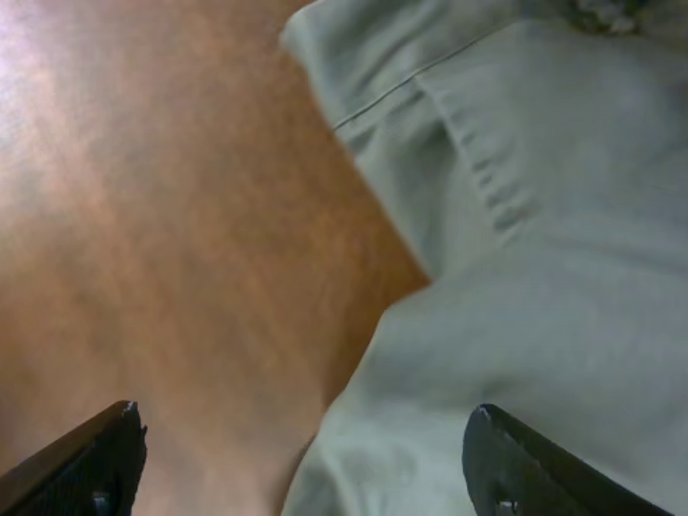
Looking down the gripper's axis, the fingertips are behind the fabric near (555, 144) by 6.8 cm.
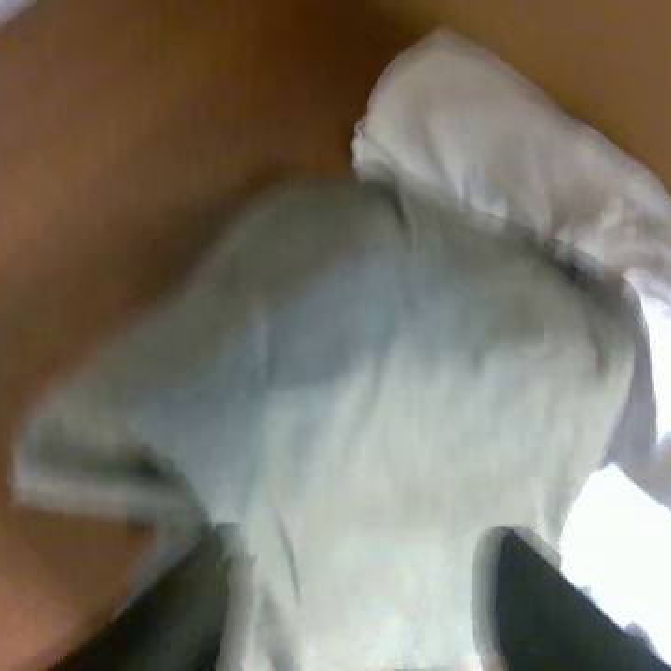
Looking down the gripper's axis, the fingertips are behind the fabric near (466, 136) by 39.6 cm.
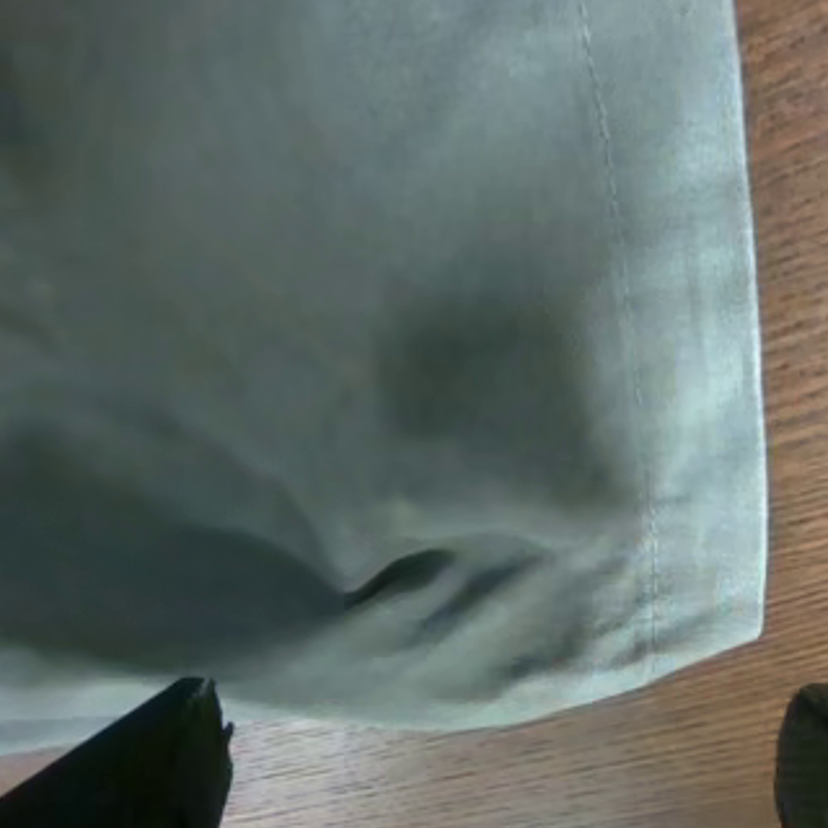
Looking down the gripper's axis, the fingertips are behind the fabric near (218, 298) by 5.9 cm.
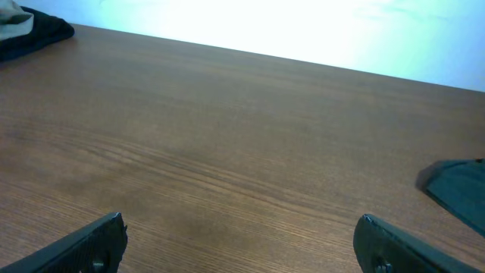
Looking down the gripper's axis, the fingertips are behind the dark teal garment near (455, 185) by 16.8 cm.
